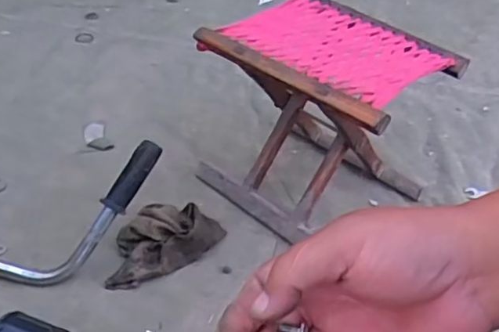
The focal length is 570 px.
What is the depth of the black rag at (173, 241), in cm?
87.6
